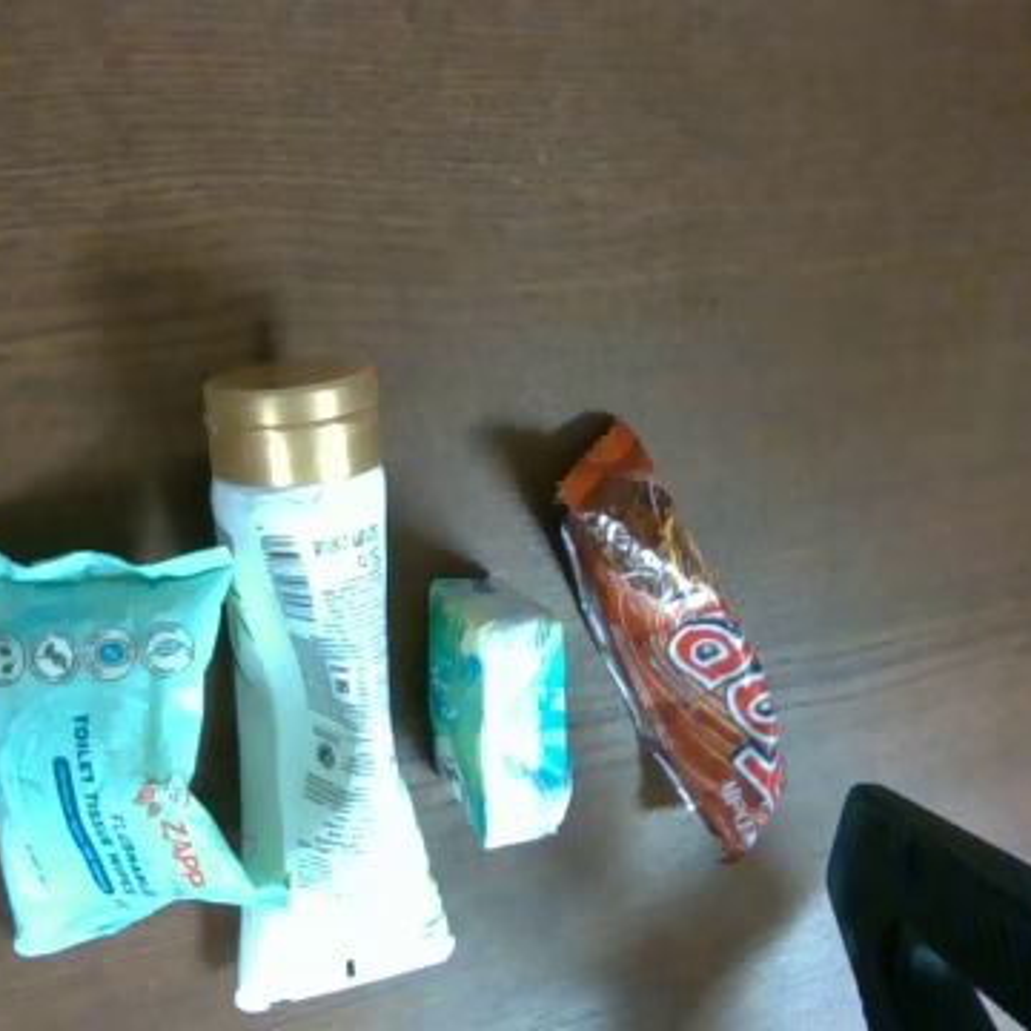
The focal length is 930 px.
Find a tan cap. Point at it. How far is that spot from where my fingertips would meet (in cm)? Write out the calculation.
Where the fingertips would meet: at (371, 846), depth ≈ 9.5 cm
Tan cap: at (293, 410), depth ≈ 24.3 cm
Forward = object depth - fingertip depth = 24.3 - 9.5 = 14.8 cm
Right of the fingertips ≈ -2.2 cm
Down from the fingertips ≈ -6.1 cm
Distance = √(forward² + right² + down²) = √(14.8² + (-2.2)² + (-6.1)²) = 16.2 cm
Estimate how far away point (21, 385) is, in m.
0.27
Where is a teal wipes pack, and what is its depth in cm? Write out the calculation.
Location: (81, 631)
Opposite edges: (77, 552), (157, 910)
Span in the image = √((157 - 77)² + (910 - 552)²) = 367 px
Physical span ≈ 10.9 cm
Depth = focal length · physical span / span in the image = 930 · 10.9 / 367 = 27.6 cm
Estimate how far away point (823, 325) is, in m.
0.35
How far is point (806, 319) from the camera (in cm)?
35.2
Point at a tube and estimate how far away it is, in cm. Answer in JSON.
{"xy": [356, 932], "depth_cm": 30.5}
